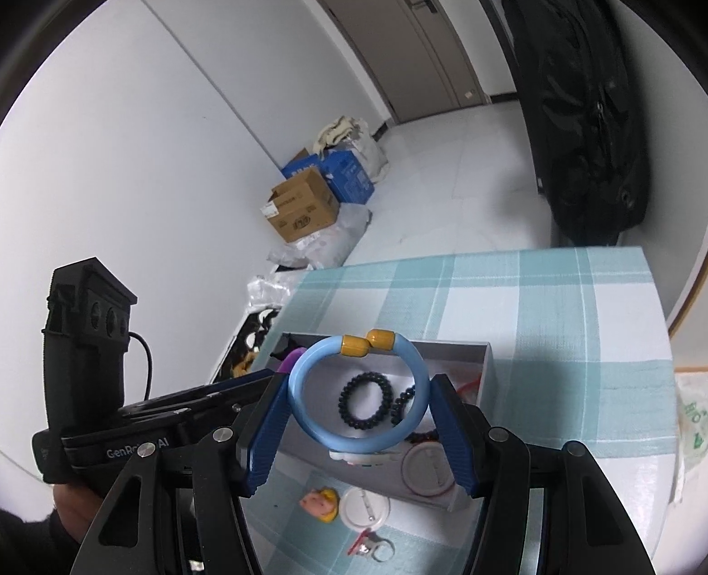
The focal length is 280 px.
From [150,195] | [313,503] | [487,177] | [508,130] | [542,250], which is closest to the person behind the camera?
[313,503]

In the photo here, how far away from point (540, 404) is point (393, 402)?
11.8 centimetres

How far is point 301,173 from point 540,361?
118.7 cm

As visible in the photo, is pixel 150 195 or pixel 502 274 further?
pixel 150 195

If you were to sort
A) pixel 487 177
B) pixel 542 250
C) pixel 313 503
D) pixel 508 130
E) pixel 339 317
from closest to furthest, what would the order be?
pixel 313 503
pixel 542 250
pixel 339 317
pixel 487 177
pixel 508 130

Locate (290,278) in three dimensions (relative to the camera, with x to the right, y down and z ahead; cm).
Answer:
(-25.9, -4.0, 113.4)

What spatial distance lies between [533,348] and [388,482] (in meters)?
0.152

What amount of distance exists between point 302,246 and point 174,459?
1.135m

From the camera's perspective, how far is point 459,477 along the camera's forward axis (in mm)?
65

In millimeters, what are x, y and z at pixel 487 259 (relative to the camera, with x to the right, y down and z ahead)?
(138, -30, 266)

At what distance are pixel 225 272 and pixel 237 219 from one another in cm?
24.1

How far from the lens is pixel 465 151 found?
4.389ft

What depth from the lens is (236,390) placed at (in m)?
0.128

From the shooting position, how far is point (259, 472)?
0.213 ft

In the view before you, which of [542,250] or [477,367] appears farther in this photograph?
[542,250]

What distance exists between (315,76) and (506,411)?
6.810 ft

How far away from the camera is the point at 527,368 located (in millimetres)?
176

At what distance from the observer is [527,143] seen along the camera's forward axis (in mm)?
1113

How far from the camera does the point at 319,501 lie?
0.540 ft

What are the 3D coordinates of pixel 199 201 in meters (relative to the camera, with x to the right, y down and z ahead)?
(-0.624, -0.358, 0.971)

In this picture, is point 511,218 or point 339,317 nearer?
point 339,317

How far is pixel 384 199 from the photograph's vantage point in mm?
1362

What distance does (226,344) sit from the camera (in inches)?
42.11
